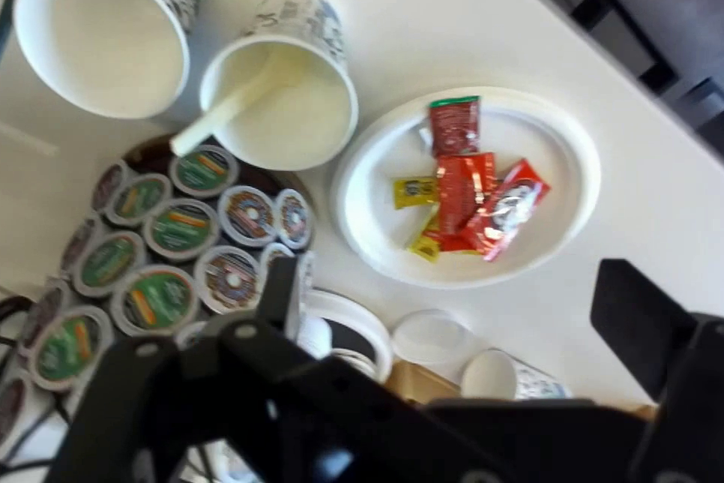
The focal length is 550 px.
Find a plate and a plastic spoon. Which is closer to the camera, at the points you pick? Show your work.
Plate: at (528, 129), depth ≈ 43.7 cm
Plastic spoon: at (281, 73), depth ≈ 36.4 cm
Depths: 36.4 < 43.7
Closer to the camera: plastic spoon
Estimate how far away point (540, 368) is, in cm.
68.2
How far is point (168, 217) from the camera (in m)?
0.38
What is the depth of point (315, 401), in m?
0.09
